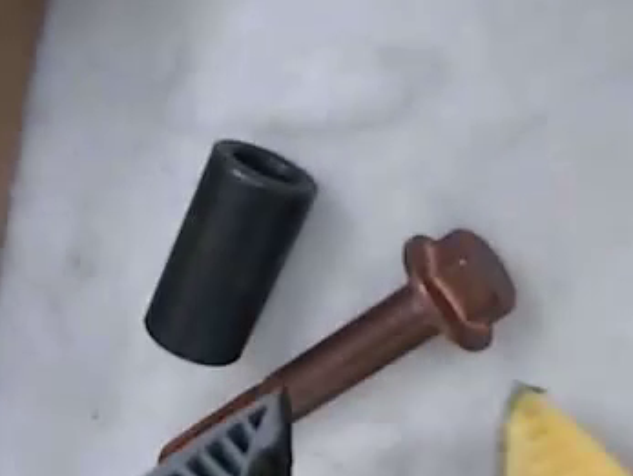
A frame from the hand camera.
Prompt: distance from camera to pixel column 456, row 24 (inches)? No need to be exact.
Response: 5 inches

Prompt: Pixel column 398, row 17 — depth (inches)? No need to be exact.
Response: 5 inches

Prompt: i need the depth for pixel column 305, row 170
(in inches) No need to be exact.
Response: 6 inches

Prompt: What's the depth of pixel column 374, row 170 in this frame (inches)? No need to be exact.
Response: 6 inches

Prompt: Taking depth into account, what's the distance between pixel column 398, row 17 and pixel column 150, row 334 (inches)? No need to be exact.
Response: 3 inches

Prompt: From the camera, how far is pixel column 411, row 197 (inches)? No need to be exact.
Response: 6 inches

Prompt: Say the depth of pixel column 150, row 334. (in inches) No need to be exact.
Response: 6 inches

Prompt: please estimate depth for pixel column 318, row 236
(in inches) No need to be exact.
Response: 6 inches

